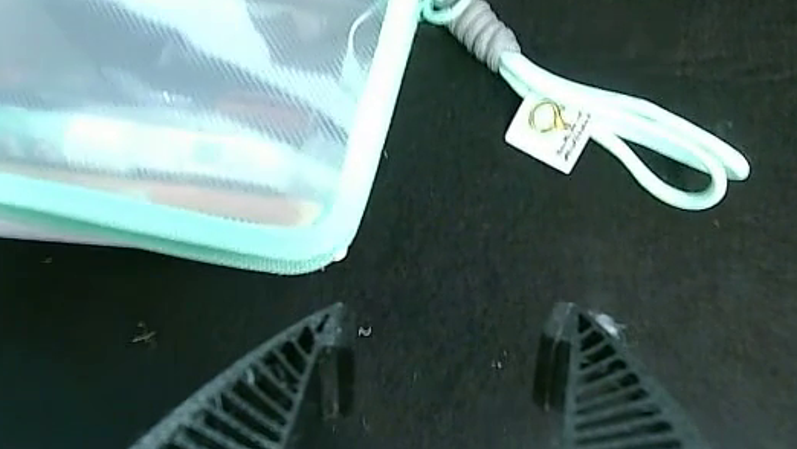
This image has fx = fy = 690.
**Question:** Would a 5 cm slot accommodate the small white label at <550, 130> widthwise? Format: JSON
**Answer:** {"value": true}

